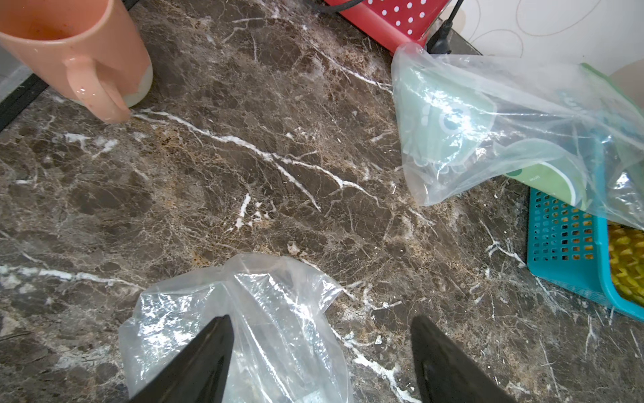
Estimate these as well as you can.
1. remaining gripper advance to the teal basket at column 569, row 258, in mm? Leave out the unit.
179
2. How far are the gripper fingertips from the peach mug, in mm? Leave out the unit.
244
3. The teal basket is on the left or the right of the end effector?
right
